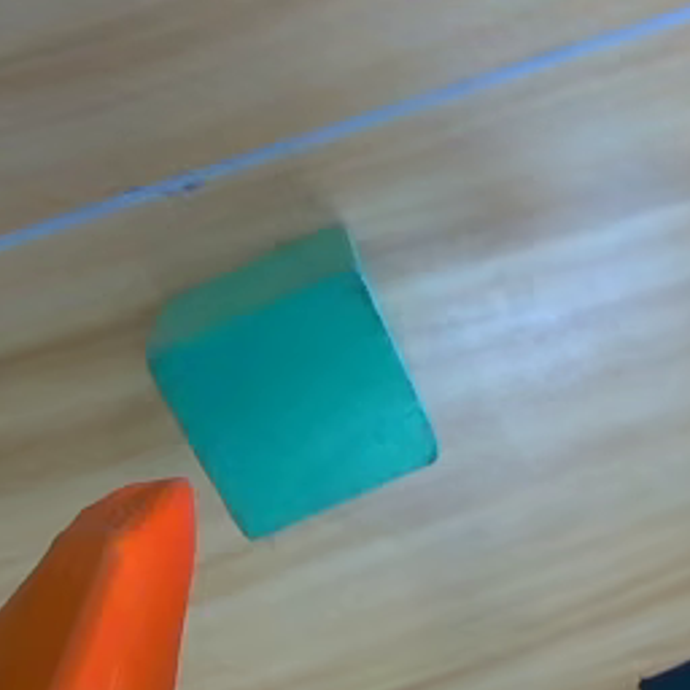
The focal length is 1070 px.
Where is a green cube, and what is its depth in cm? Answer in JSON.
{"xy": [295, 381], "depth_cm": 18.7}
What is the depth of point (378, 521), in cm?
24.6
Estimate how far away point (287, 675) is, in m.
0.26
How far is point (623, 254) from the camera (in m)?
0.23
